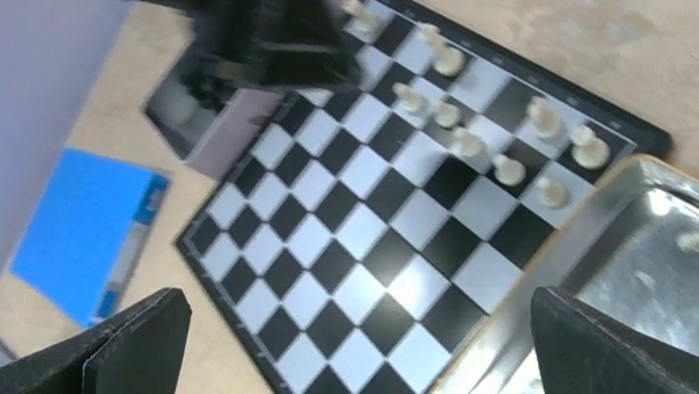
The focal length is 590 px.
**Tell me how far the end effector's fingertips are from the metal tray at <676, 293>.
A. 622 millimeters
B. 137 millimeters
C. 227 millimeters
D. 376 millimeters**
C. 227 millimeters

**Does the white pawn at <590, 153> lie left or right of the jaws?
A. left
B. right**
B. right

**How far is it, along the gripper's heading, from the fingertips to the white pawn at <590, 153>?
A. 163 millimeters
B. 271 millimeters
C. 59 millimeters
D. 98 millimeters**
A. 163 millimeters

